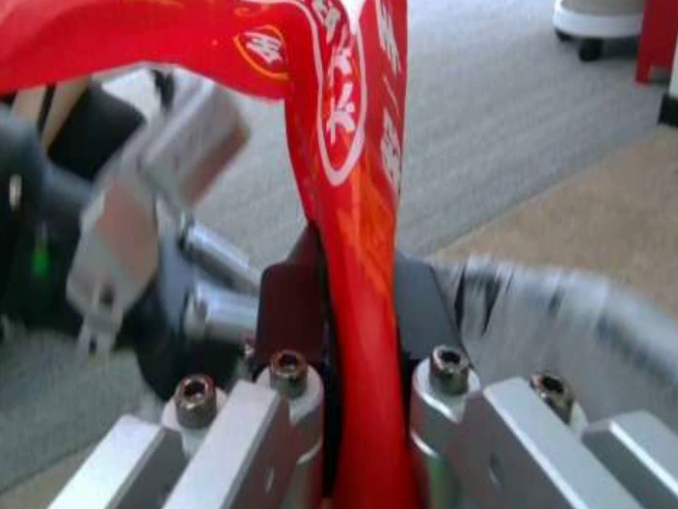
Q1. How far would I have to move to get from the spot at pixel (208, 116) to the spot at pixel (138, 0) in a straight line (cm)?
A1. Straight line: 7.4 cm.

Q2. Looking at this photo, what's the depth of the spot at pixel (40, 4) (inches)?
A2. I'd say 4.1 in.

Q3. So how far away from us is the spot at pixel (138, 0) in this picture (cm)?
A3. The camera is 10.4 cm from the spot at pixel (138, 0).

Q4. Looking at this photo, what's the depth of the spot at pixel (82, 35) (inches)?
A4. 4.2 in.

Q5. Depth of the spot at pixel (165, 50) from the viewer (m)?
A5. 0.110 m, roughly.

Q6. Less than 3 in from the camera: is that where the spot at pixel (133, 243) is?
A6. no

